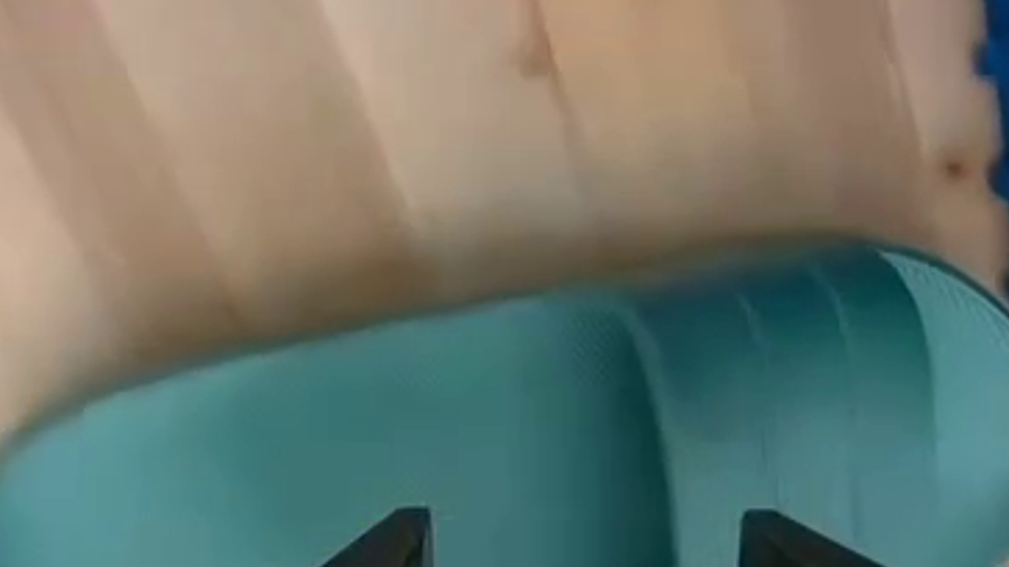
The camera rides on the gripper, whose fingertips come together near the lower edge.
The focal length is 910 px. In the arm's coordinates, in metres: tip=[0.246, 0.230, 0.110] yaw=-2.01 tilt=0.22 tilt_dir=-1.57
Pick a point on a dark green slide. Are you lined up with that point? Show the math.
Dark green slide: at (815, 384)
Going straight down, the gripper lands at: (500, 383)
Gap right in the image ≈ 0.065 m
Gap up in the image ≈ -0.002 m
Image right, in the arm's axes = (cos(yaw), sin(yaw)) = (cos(-2.01), sin(-2.01)) = (-0.425, -0.905)
Image up, in the arm's axes = (-sin(yaw), cos(yaw)) = (0.905, -0.425)
Move = gap right * image right + gap up * image up = 0.065 * (-0.425, -0.905) + (-0.002) * (0.905, -0.425) = (-0.029, -0.058) m
Target = tip + move = (0.246, 0.230) + (-0.029, -0.058) = (0.217, 0.172) m
Distance to move = sqrt((-0.029)^2 + (-0.058)^2) = 0.065 m
Lined up (within 0.02 m)? 0.065 >= 0.02, so no
